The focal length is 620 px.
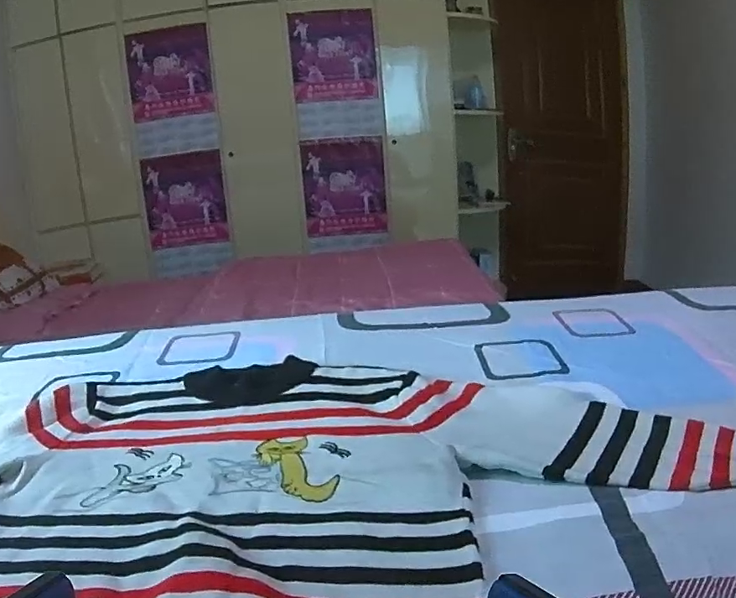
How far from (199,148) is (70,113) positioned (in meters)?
0.65

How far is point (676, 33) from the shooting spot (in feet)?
9.43

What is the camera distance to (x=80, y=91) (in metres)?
2.62

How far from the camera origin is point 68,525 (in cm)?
43.6

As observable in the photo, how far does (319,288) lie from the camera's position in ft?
6.24

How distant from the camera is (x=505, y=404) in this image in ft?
2.05

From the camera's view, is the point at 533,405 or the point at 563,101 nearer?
the point at 533,405

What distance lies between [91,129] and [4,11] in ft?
2.63

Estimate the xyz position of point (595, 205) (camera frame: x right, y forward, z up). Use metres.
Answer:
(1.353, 3.556, 0.599)

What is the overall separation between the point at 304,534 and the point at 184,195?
2609mm

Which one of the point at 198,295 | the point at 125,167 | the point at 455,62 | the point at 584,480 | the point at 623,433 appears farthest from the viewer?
the point at 455,62

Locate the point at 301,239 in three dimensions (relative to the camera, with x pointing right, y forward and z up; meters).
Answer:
(-0.308, 2.945, 0.283)

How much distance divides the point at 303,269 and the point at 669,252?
2.23 metres

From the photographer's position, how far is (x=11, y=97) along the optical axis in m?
2.54

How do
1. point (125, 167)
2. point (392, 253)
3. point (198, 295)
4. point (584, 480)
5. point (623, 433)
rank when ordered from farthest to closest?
point (125, 167)
point (392, 253)
point (198, 295)
point (623, 433)
point (584, 480)

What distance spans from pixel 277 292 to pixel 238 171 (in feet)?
3.72

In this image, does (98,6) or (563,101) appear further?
(563,101)

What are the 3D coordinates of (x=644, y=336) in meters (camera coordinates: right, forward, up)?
(0.385, 0.815, -0.037)

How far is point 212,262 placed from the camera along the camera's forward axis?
291.7 centimetres

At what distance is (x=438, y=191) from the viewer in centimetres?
298.1

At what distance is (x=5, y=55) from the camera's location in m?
2.49

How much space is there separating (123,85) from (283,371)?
243.9 centimetres
